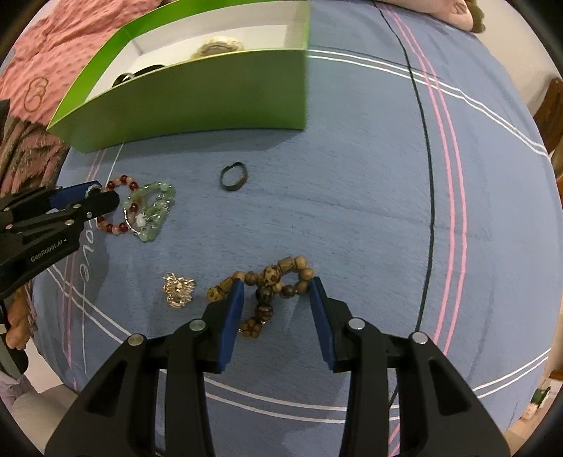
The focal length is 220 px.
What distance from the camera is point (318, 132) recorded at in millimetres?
150

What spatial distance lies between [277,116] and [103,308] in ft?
0.72

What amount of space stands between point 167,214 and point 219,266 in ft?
0.19

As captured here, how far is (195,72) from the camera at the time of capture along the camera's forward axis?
95 millimetres

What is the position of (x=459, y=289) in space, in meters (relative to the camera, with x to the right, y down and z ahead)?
(0.136, 0.045, 0.115)

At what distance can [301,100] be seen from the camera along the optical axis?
0.12 metres

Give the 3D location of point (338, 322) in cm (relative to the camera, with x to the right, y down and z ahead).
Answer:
(2.5, 3.8, 8.1)

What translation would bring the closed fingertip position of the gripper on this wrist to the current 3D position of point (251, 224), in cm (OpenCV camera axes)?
(-1.8, -4.0, 1.1)

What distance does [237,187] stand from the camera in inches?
5.70

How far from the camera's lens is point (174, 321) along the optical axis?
132 mm

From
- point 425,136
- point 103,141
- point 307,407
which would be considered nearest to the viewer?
point 307,407

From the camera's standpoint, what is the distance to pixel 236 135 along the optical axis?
156mm

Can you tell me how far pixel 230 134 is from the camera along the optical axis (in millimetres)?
157

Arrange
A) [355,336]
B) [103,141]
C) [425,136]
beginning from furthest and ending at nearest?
[103,141] > [425,136] > [355,336]

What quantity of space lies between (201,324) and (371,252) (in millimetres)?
107

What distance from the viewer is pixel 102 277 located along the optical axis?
14.5cm

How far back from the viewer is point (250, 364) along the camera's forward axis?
122 millimetres

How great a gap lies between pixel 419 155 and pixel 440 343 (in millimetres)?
146

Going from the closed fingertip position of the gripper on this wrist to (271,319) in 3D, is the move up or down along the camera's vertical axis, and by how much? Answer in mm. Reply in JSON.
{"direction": "down", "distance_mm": 19}

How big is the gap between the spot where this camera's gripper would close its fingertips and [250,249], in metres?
0.03

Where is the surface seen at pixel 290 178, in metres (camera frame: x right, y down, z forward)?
(0.008, -0.035, 0.144)

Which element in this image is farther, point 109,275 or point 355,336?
point 109,275

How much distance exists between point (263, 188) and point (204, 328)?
0.10 metres

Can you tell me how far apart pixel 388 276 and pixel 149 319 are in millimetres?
174

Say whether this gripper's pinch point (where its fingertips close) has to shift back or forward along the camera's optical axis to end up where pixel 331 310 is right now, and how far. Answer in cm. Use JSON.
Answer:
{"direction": "back", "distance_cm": 4.2}

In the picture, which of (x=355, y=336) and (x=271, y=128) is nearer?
(x=355, y=336)
